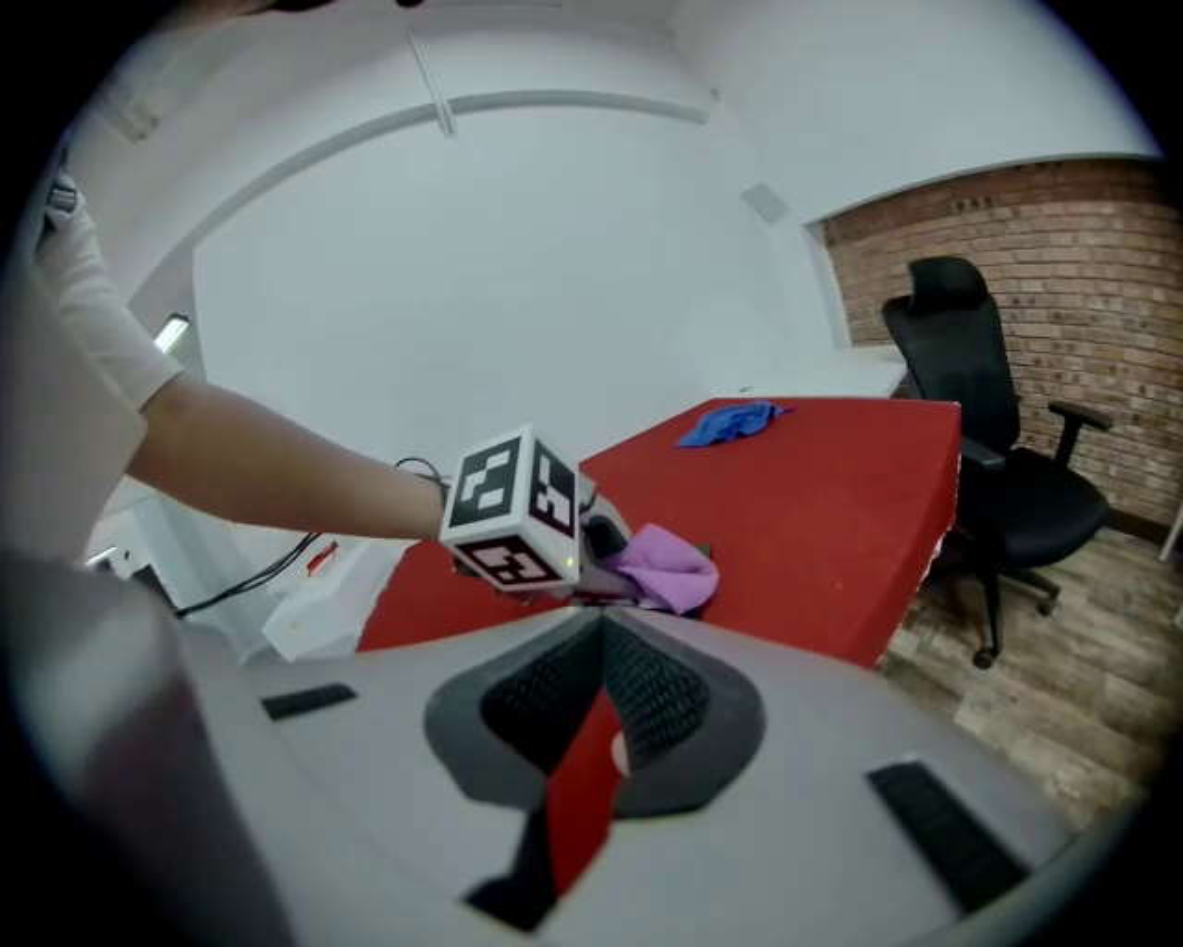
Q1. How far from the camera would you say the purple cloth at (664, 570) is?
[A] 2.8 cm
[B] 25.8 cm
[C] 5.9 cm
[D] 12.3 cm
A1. B

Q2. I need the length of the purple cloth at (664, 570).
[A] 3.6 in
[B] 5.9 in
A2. A

